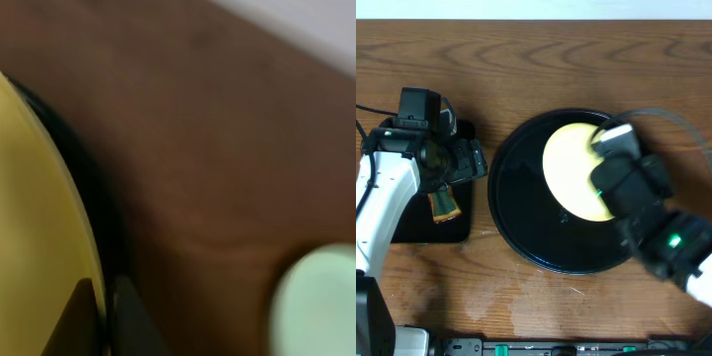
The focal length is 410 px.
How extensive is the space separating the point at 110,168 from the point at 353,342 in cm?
28.2

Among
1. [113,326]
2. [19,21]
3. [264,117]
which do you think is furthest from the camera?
[264,117]

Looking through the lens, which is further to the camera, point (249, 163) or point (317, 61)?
point (317, 61)

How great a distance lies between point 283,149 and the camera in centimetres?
49.0

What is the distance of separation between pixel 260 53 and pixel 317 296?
299 millimetres

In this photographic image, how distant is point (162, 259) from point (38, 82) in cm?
19.1

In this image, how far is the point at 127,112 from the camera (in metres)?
0.39

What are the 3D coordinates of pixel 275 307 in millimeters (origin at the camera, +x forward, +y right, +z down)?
(394, 85, 117)

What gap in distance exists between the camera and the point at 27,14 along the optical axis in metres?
0.37

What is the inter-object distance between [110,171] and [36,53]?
5.16 inches

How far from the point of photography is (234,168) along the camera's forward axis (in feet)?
1.43

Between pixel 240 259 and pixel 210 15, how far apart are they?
307mm

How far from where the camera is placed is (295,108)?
21.05 inches

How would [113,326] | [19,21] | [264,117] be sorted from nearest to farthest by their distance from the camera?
[113,326]
[19,21]
[264,117]

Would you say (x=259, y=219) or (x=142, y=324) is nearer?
(x=142, y=324)

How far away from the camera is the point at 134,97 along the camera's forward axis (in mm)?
402

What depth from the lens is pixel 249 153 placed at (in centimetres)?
45.9

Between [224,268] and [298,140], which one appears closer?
[224,268]

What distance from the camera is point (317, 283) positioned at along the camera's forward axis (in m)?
0.43

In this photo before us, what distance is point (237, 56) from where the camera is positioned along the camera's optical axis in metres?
0.52

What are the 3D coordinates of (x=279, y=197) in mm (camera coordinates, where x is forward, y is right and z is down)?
(457, 103, 20)

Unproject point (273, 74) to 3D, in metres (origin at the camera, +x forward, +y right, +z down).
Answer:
(0.539, 0.117, -0.132)

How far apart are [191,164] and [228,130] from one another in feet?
0.24
